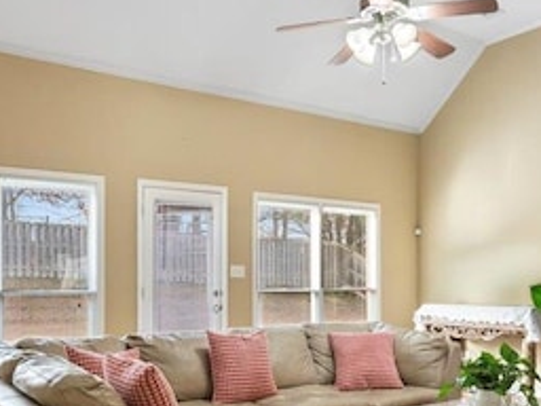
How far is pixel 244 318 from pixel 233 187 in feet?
4.21

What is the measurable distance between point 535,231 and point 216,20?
11.9 feet

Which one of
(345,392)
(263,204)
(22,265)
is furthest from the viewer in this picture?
(263,204)

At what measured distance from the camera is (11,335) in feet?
16.2

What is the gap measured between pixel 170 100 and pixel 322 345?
108 inches

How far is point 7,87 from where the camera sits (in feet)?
16.7

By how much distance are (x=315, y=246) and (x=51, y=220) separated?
2.83 meters

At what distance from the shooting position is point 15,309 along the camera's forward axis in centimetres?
498

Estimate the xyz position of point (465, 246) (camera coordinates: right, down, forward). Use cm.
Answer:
(215, 50, 700)

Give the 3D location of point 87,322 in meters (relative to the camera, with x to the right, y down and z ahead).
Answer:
(-1.55, 1.02, 5.29)

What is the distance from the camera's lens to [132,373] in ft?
7.96

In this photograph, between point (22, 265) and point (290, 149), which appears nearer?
point (22, 265)

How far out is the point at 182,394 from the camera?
367cm

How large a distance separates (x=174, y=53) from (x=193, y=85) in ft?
1.36

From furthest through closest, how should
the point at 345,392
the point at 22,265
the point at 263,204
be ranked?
1. the point at 263,204
2. the point at 22,265
3. the point at 345,392

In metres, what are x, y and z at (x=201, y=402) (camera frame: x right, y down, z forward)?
(-0.41, 1.19, 3.64)

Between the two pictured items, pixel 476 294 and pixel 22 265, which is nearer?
pixel 22 265

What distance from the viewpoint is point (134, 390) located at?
7.73 feet

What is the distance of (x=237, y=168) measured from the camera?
6276 millimetres

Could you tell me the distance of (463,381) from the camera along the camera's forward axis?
3.10 m

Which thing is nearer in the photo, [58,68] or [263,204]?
[58,68]

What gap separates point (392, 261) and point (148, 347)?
420 cm

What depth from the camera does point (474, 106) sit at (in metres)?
7.06
